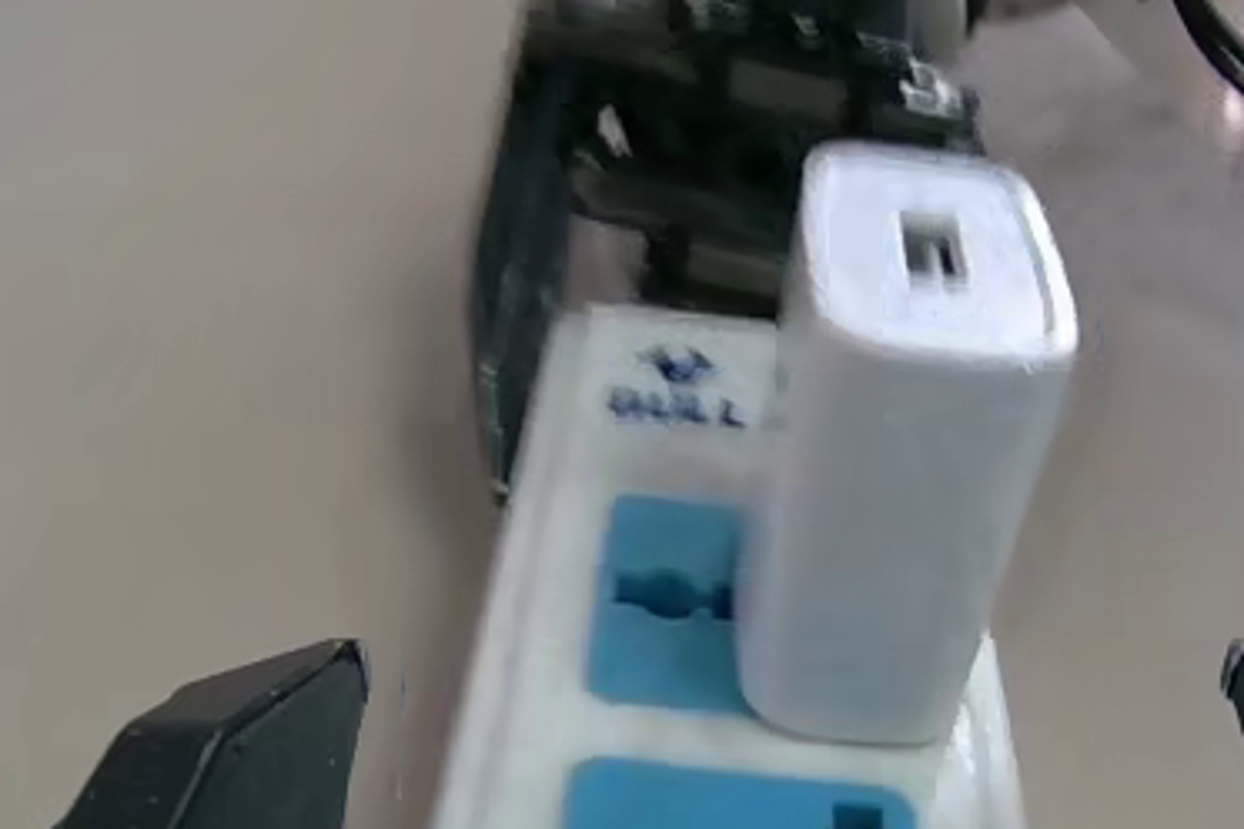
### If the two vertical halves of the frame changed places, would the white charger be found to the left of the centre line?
yes

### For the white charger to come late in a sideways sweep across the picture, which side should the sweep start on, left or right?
left

